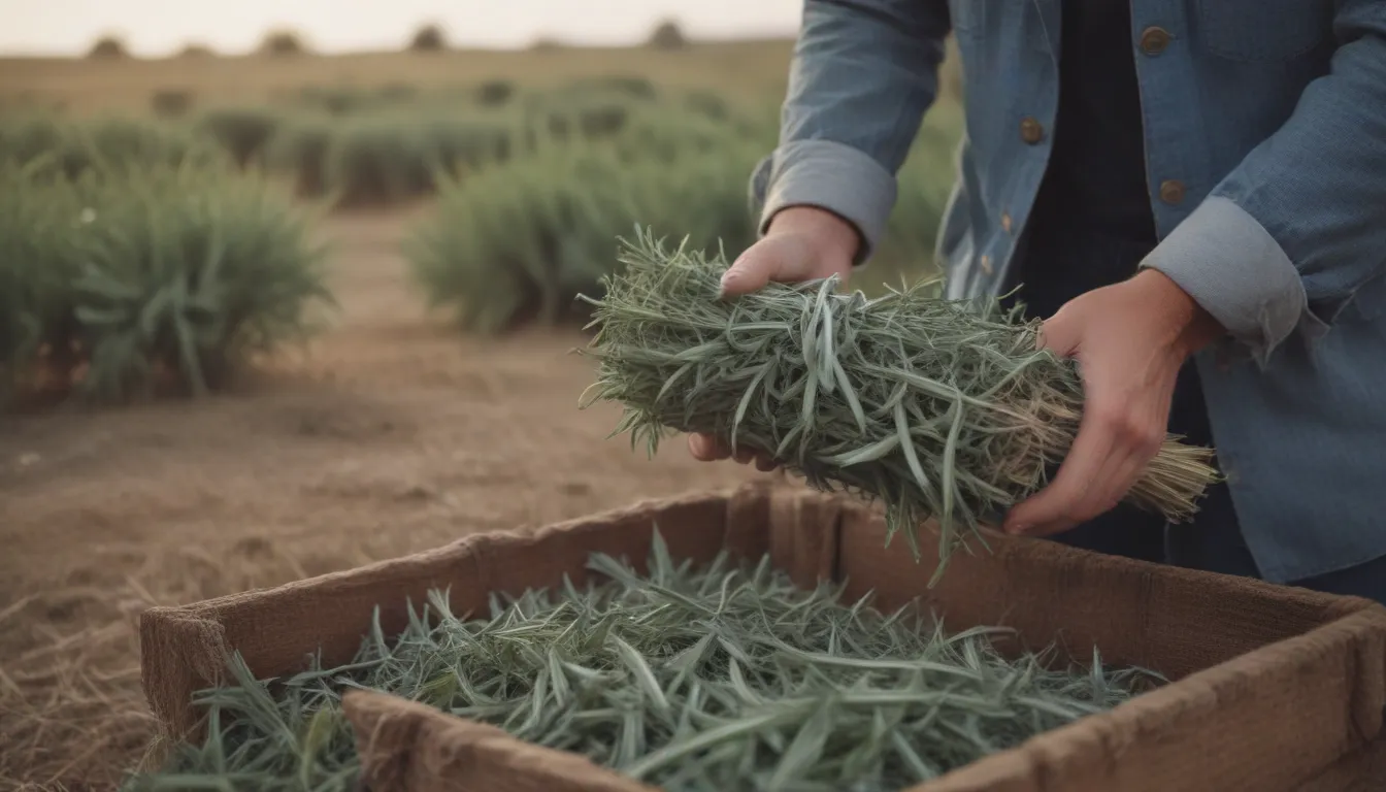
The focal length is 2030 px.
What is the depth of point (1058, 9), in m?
1.333
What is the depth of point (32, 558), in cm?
176.6
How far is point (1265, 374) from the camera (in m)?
1.307
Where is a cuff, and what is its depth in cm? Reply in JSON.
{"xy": [1238, 276], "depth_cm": 119.8}
